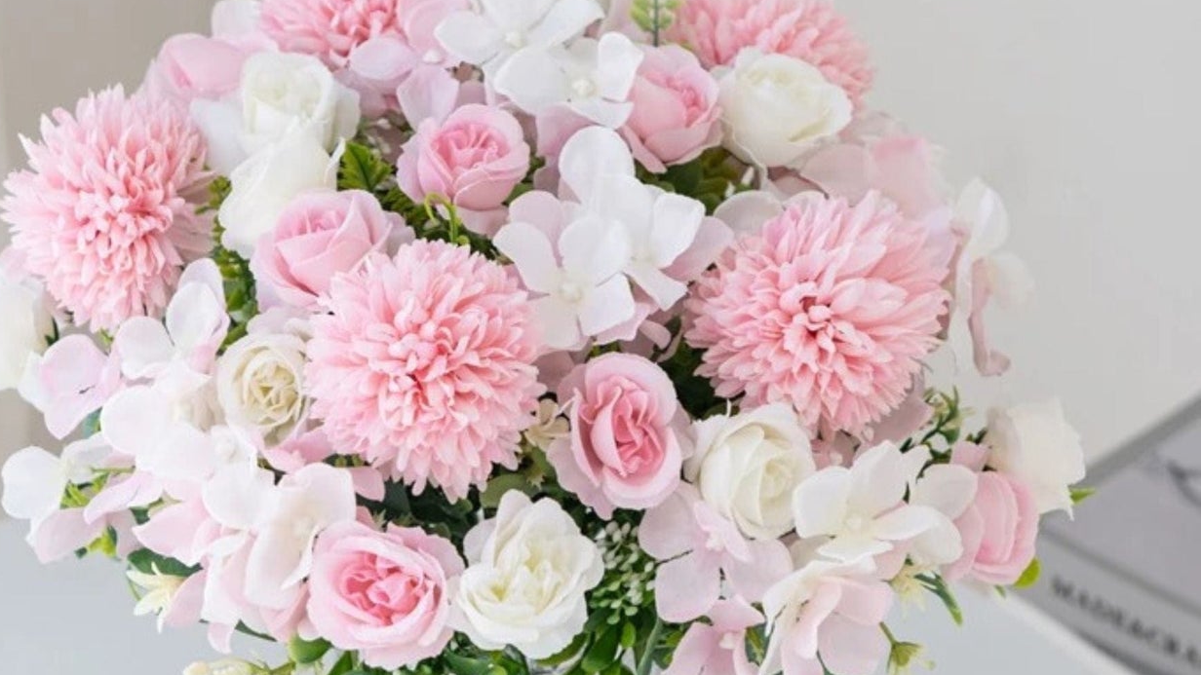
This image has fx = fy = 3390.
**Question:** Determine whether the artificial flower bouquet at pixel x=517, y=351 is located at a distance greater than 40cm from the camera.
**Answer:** Yep

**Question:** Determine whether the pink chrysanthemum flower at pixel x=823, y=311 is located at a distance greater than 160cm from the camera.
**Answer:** Nope

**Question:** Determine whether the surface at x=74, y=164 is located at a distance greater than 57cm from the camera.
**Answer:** Yep

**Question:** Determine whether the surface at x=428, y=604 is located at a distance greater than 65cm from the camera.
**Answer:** Yep

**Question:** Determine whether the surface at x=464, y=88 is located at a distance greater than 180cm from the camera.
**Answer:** Nope

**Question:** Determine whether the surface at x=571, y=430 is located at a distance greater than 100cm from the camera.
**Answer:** Nope

